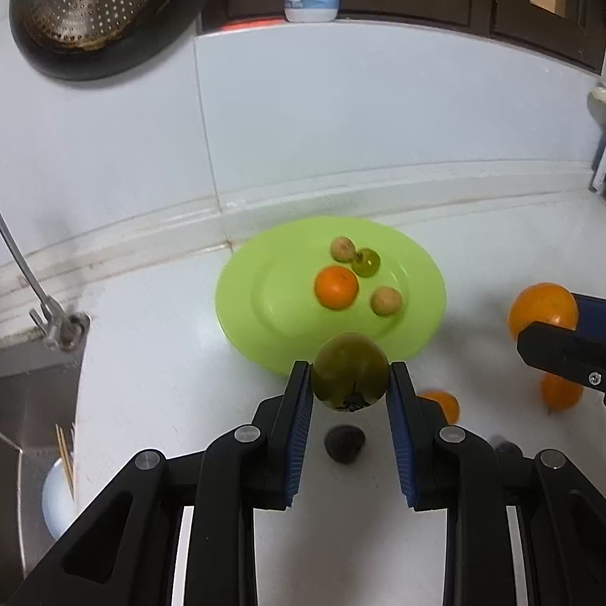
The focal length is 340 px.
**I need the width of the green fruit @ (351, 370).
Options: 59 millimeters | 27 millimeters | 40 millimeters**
27 millimeters

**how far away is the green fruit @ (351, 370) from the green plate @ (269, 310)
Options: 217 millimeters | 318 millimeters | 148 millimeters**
217 millimeters

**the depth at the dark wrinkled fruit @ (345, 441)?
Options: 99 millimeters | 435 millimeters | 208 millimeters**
208 millimeters

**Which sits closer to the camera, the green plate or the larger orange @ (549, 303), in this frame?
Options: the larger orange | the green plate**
the larger orange

